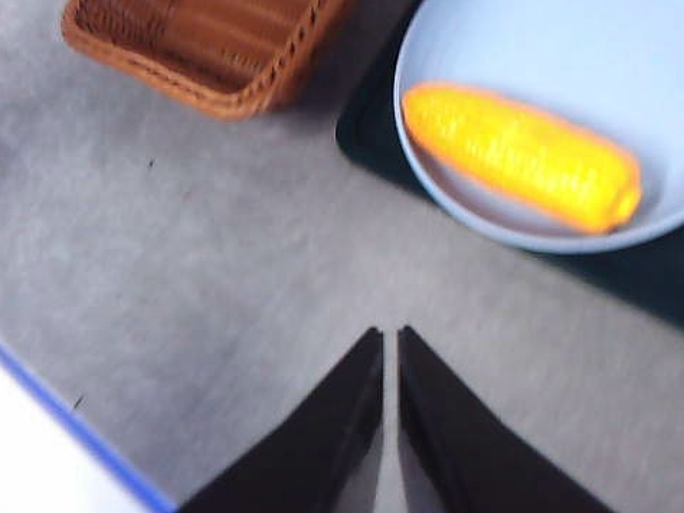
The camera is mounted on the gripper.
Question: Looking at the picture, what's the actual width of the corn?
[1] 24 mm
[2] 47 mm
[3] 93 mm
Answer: 2

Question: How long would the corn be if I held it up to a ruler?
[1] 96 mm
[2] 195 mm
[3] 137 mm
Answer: 3

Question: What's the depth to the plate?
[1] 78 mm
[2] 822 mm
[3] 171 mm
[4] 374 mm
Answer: 4

